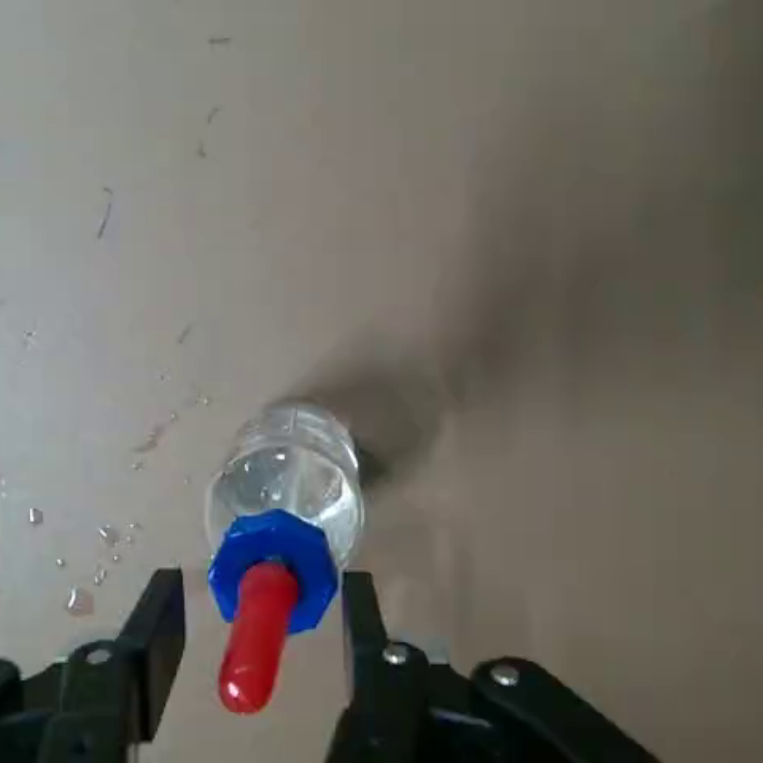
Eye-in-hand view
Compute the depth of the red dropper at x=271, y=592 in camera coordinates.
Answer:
about 15.7 cm
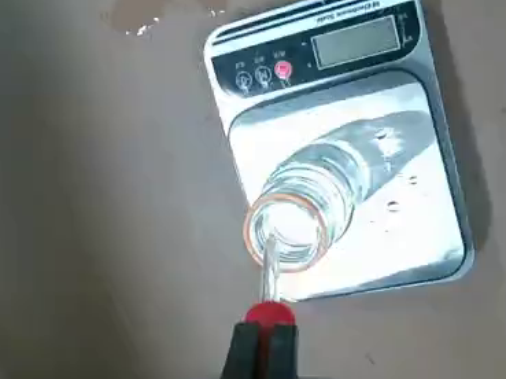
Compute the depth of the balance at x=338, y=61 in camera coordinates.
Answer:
about 34.4 cm
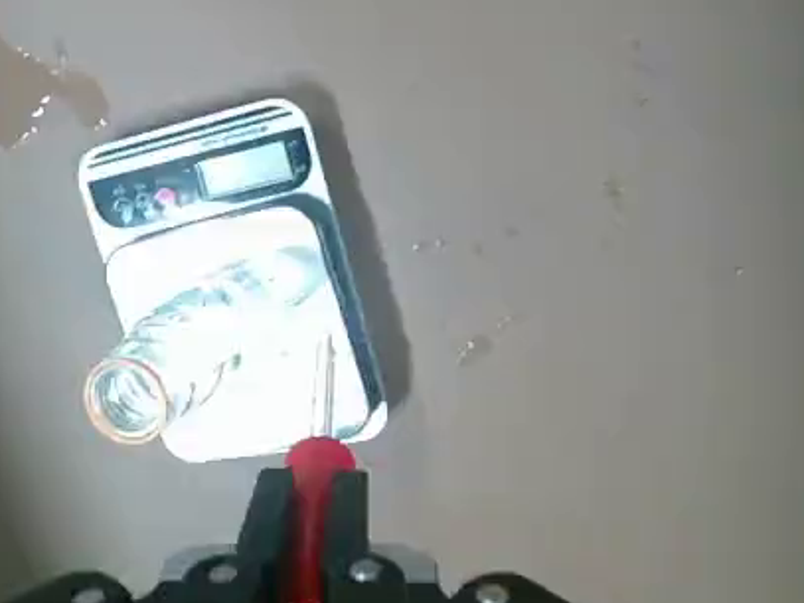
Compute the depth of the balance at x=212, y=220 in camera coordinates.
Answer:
about 43.3 cm
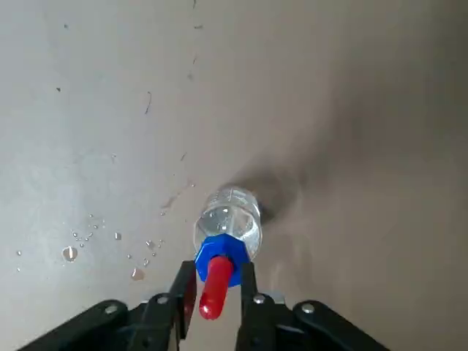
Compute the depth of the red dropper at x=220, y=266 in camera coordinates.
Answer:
about 16.6 cm
